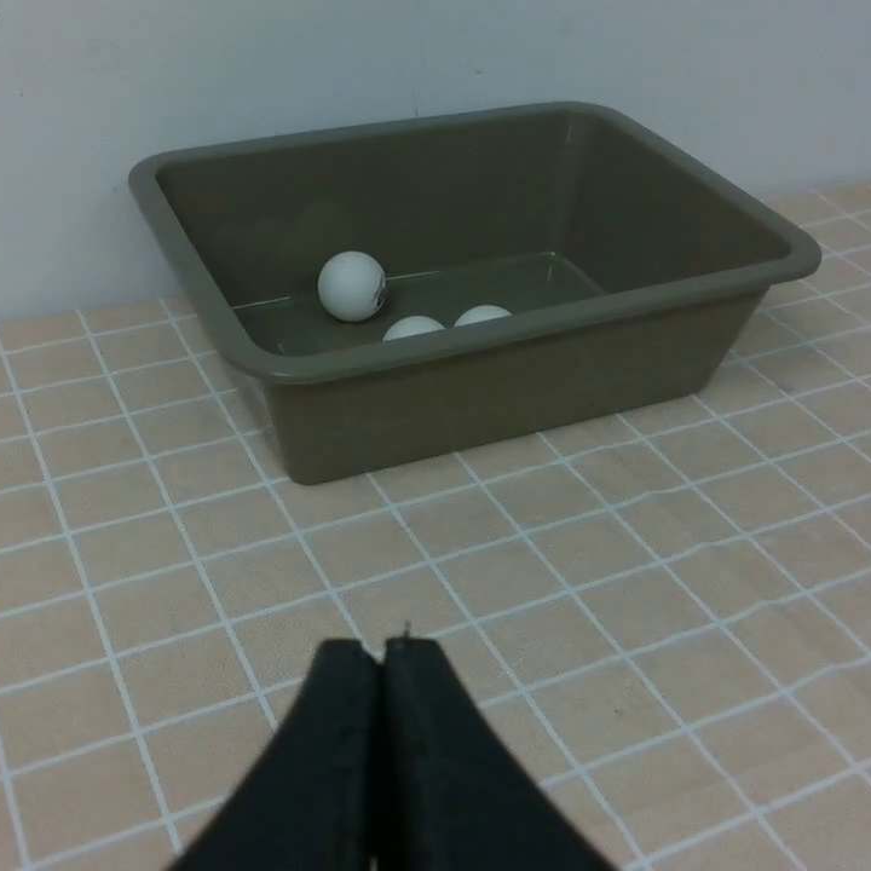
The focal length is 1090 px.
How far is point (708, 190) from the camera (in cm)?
59.1
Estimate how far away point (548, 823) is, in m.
0.08
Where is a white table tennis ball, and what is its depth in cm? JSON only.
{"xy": [355, 274], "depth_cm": 61.4}
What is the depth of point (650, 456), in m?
0.55
